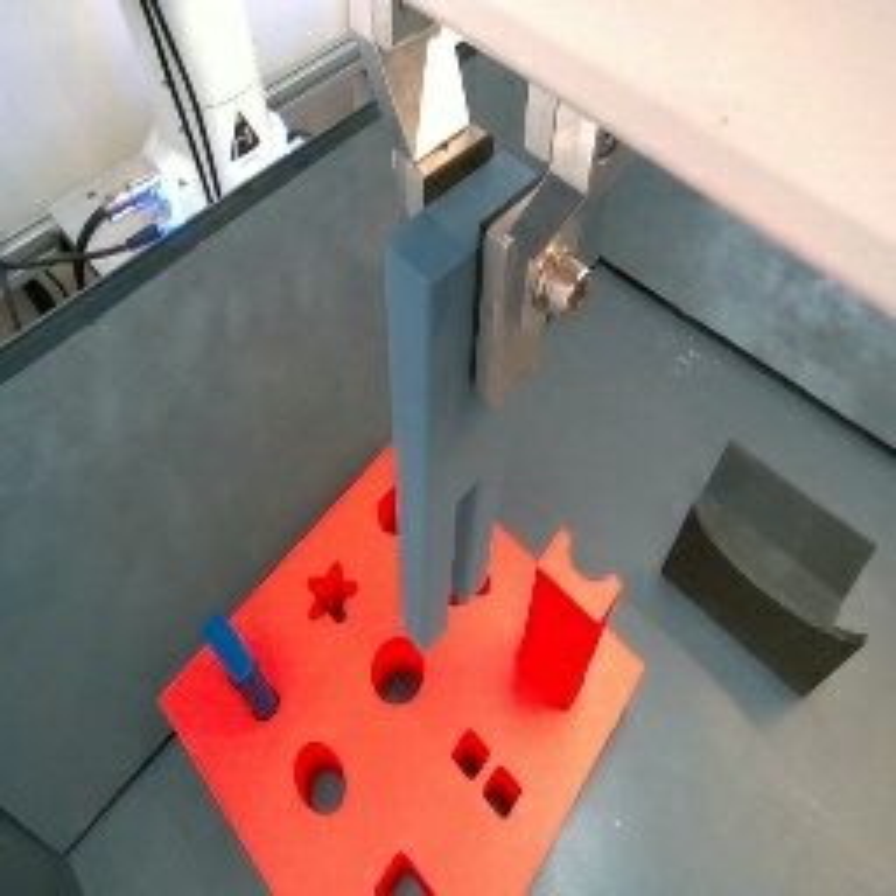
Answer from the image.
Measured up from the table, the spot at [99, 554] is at 89mm.
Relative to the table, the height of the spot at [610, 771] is 0mm.
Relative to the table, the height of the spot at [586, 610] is 151mm.
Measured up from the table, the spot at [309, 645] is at 49mm.
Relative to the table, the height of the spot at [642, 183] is 60mm.
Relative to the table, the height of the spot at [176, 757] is 0mm.
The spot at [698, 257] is 40mm above the table.
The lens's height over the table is 407mm.
